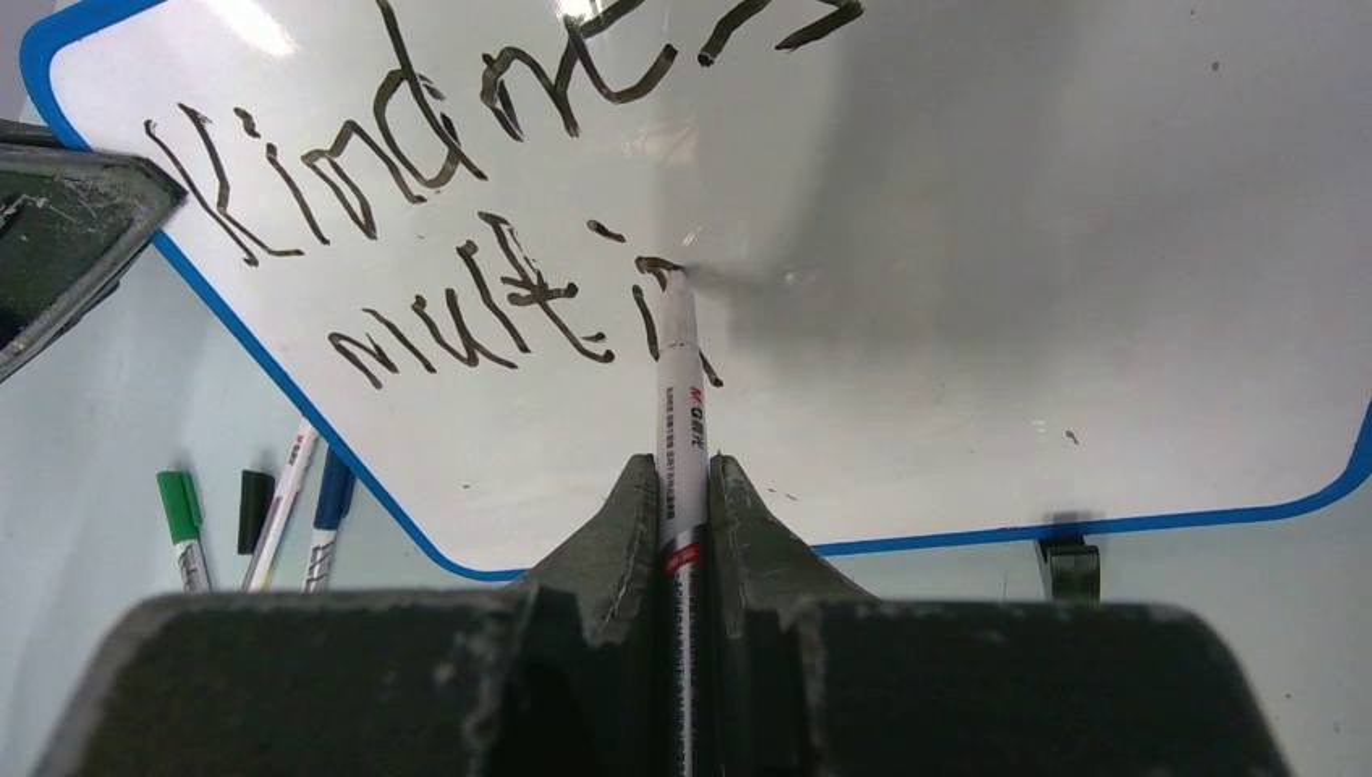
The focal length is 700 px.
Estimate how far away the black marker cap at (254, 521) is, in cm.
34.6
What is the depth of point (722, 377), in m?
0.189
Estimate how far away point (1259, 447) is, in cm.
17.7
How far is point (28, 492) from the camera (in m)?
0.415
